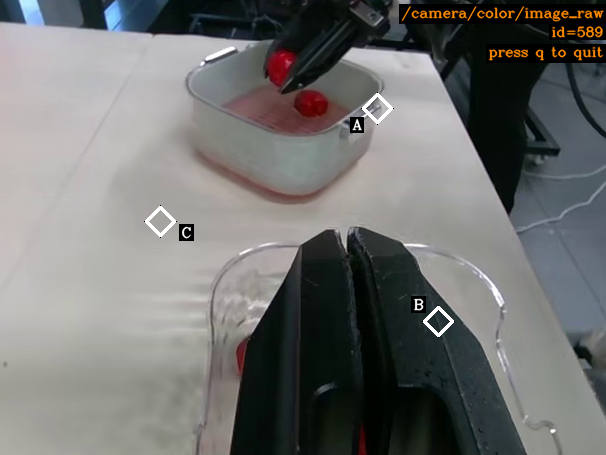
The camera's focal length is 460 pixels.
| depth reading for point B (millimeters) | 67 |
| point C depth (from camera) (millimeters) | 368 |
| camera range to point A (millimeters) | 405 |
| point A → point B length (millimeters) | 362 |
